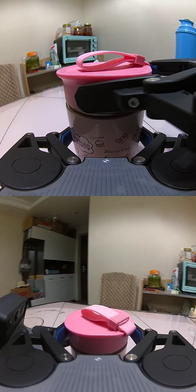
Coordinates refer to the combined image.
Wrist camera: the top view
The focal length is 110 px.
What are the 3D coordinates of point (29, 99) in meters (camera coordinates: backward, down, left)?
(-0.417, 0.007, 0.294)

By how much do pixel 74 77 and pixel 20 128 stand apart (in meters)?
0.266

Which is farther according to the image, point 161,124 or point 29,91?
point 29,91

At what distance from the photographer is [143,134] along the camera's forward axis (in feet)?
0.330

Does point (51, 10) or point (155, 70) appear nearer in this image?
point (155, 70)

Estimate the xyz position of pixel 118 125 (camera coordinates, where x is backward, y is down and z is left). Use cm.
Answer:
(-7.8, 2.0, -1.4)

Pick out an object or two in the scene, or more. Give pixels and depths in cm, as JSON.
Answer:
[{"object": "Hello Kitty bottle", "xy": [105, 130], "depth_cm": 7.9}, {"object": "blue thermos", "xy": [188, 41], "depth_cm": 30.4}]

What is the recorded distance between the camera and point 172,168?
4.4 centimetres

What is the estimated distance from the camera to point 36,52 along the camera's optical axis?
0.950 m

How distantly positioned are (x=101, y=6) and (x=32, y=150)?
58.92 inches

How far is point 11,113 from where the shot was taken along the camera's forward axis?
1.011 feet

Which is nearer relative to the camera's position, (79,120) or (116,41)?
(79,120)

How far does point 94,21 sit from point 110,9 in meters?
0.272

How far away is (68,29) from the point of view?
97.5 centimetres

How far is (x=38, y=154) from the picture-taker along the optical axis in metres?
0.062

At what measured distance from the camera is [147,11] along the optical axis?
734 mm

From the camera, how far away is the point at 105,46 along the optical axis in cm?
118.3

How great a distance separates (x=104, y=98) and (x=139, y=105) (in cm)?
2.2
